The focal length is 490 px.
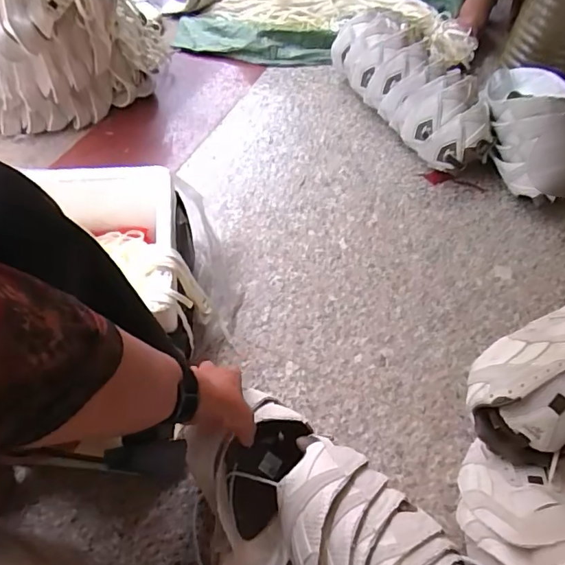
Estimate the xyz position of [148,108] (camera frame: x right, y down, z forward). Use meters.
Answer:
(-0.282, -0.365, 1.061)

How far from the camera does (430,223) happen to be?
0.908 meters

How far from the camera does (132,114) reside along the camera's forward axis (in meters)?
1.062

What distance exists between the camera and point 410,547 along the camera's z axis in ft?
1.581

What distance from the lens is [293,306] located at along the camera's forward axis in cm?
80.0

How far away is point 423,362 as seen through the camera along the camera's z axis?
0.750 metres

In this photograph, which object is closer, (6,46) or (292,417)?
(292,417)

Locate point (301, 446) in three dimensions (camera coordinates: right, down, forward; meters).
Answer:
(0.022, 0.196, 0.574)

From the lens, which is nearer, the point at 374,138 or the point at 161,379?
the point at 161,379

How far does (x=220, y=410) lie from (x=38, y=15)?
0.809m

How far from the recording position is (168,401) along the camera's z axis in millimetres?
410

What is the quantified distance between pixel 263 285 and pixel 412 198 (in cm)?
34.4

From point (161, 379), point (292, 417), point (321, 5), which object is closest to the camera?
point (161, 379)

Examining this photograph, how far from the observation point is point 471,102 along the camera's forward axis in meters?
0.929

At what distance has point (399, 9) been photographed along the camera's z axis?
1.124 m

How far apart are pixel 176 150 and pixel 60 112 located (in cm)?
23.9

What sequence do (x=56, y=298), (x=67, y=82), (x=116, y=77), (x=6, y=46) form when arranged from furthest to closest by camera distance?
(x=116, y=77), (x=67, y=82), (x=6, y=46), (x=56, y=298)

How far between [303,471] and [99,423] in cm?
26.0

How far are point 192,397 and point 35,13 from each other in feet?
2.650

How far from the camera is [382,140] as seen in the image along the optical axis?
40.19 inches

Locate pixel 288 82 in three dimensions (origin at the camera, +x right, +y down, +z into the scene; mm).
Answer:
(14, -449, 1125)

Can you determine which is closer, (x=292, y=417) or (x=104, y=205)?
(x=292, y=417)

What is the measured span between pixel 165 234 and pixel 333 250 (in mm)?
292
